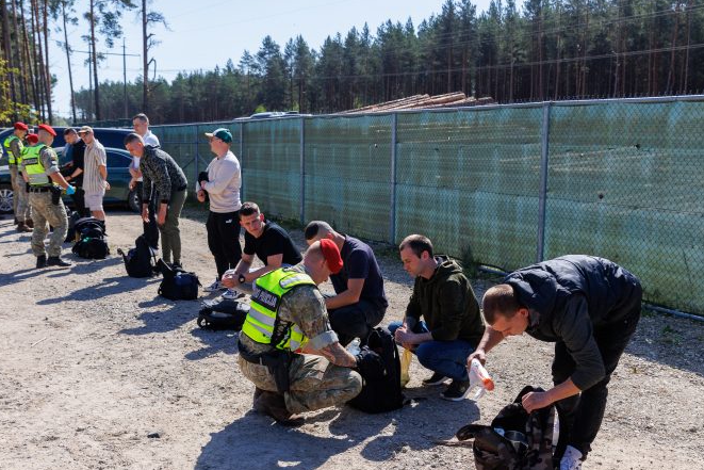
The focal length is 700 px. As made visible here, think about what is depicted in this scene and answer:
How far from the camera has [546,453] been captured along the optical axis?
3828mm

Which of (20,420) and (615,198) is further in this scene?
(615,198)

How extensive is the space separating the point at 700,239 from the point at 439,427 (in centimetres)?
390

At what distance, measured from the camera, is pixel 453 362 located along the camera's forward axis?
17.1ft

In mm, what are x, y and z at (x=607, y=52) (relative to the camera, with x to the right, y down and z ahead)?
(17545, -12507, 49208)

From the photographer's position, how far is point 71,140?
1102 cm

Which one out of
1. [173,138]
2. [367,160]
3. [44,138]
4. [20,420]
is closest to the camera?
[20,420]

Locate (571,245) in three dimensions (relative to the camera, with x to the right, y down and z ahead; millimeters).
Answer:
(2620, 131, 8473)

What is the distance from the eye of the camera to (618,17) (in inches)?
1864

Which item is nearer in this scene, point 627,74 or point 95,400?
point 95,400

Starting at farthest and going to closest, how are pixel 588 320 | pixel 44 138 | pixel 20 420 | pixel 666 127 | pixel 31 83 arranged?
pixel 31 83 > pixel 44 138 > pixel 666 127 > pixel 20 420 > pixel 588 320

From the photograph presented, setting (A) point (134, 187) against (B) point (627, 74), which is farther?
(B) point (627, 74)

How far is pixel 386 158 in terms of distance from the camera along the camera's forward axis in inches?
460

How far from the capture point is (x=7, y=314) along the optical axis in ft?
24.8

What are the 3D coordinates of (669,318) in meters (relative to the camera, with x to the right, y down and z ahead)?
(3.32, 0.87, 7.44)

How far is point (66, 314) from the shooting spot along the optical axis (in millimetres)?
7619

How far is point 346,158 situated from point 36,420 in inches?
341

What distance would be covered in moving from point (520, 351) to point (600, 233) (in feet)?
7.39

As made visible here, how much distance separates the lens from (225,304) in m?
7.08

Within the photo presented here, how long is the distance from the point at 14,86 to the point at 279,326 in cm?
4409

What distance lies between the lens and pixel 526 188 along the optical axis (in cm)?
907

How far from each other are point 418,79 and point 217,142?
57655 mm

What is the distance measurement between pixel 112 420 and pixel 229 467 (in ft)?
3.84
